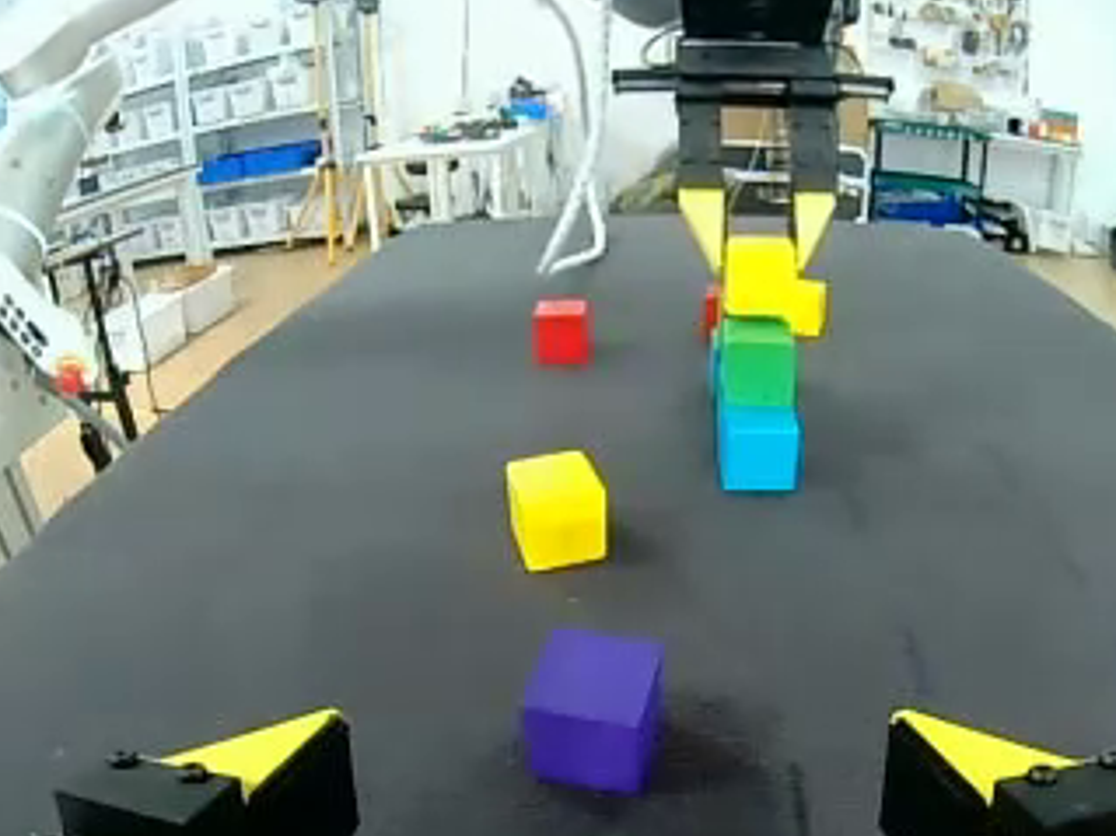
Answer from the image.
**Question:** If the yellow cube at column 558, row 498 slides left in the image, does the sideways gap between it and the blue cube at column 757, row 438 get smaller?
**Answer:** no

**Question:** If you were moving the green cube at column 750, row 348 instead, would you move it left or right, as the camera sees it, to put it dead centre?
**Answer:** left

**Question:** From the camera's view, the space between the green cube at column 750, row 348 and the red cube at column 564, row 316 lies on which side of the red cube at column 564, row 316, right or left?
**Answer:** right

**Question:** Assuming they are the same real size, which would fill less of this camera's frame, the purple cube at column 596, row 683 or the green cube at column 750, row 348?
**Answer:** the green cube

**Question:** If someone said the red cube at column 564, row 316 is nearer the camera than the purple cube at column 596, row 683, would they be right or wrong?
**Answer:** wrong

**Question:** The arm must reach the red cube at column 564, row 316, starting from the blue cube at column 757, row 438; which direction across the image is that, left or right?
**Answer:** left

